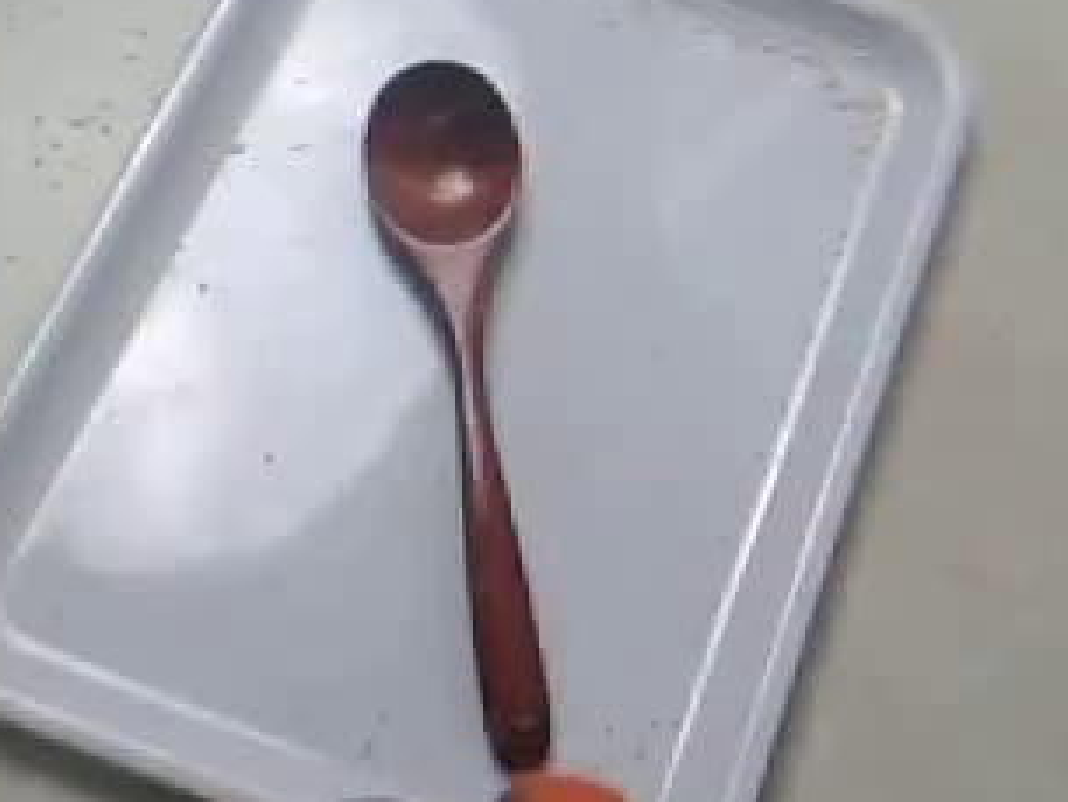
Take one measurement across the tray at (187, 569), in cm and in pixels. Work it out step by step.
Actual size ≈ 20.0 cm
Edges: (77, 259), (845, 503)
Apparent size = sqrt((845 - 77)^2 + (503 - 259)^2) = 806 px
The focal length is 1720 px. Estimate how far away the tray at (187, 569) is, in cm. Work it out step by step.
Depth = focal length * actual size / apparent size = 1720 * 20.0 / 806 = 42.7 cm
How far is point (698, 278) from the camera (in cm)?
44.7
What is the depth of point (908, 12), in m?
0.48
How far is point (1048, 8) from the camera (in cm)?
49.1
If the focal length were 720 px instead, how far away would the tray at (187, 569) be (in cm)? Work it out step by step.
Depth = focal length * actual size / apparent size = 720 * 20.0 / 806 = 17.9 cm
